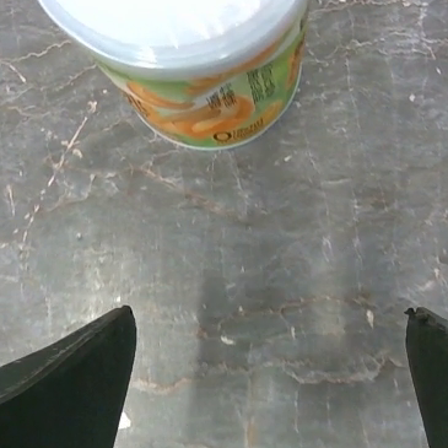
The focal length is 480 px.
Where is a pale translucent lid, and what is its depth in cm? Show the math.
Location: (154, 22)
Edges: (57, 23), (287, 23)
Apparent size = 287 - 57 = 230 px
True size ≈ 5.6 cm
Distance = focal length × true size / apparent size = 480 × 5.6 / 230 = 11.7 cm
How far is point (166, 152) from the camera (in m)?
0.196
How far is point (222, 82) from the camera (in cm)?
13.1
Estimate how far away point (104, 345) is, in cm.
12.5
